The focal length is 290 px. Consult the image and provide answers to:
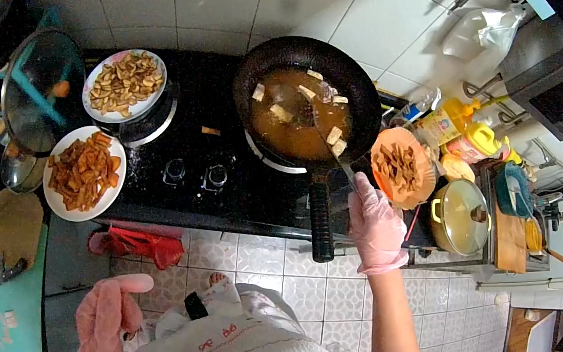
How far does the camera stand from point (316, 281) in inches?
58.20

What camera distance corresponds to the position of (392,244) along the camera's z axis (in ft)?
1.237

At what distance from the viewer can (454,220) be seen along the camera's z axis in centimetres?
81.4

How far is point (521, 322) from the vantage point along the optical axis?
182.9 cm

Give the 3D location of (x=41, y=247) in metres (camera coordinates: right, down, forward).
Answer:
(-0.633, 0.159, 0.531)

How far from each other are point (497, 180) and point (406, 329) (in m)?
1.047

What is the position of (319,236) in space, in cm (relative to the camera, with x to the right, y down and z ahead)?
(5.9, 9.2, 42.8)

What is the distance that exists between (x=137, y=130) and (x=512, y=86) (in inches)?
36.31

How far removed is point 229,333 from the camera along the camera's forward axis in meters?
0.315

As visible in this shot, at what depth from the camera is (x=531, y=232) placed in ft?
3.348

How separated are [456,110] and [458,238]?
1.381 feet

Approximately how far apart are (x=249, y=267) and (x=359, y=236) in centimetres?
111.6

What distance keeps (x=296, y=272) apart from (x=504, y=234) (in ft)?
3.541

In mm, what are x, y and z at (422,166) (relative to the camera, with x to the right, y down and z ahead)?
(432, -41, 800)

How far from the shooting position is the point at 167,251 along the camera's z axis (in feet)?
3.422

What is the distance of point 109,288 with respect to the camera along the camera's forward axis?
0.220 m

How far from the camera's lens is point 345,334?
1.400 m
